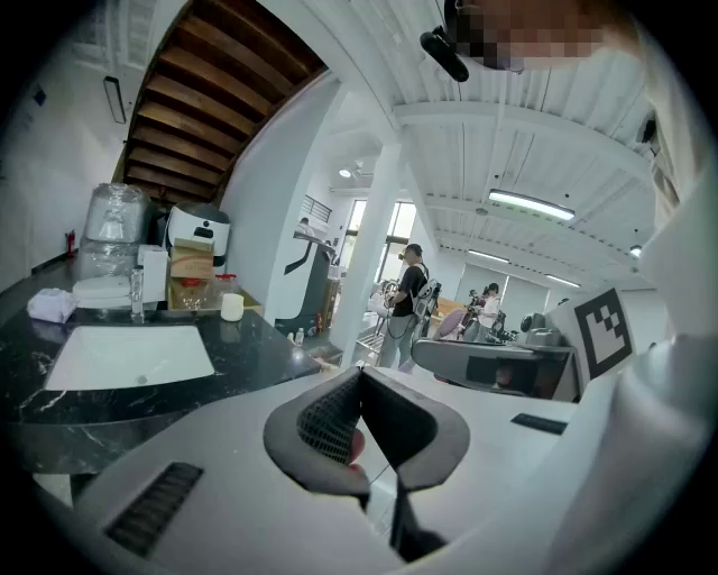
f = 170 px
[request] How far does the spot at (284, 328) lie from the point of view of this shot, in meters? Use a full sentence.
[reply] The spot at (284, 328) lies at roughly 1.55 metres from the camera.
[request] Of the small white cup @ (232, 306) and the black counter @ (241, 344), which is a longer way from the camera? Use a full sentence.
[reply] Of the small white cup @ (232, 306) and the black counter @ (241, 344), the one with the larger depth is the small white cup.
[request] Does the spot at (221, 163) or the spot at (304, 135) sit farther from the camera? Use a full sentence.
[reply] Seen from the camera, of the spot at (221, 163) and the spot at (304, 135) the further one is the spot at (221, 163).
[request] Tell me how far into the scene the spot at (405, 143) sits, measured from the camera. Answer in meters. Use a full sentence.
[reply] The distance from the camera to the spot at (405, 143) comes out to 1.60 metres.
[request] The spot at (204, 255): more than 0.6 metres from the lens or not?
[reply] yes
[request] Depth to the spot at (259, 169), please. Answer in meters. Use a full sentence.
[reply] As far as I can tell, the spot at (259, 169) is 1.35 metres from the camera.
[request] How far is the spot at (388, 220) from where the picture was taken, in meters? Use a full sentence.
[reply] As far as I can tell, the spot at (388, 220) is 1.75 metres from the camera.
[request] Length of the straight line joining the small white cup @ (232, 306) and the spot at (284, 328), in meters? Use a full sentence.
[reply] The distance from the small white cup @ (232, 306) to the spot at (284, 328) is 1.04 metres.
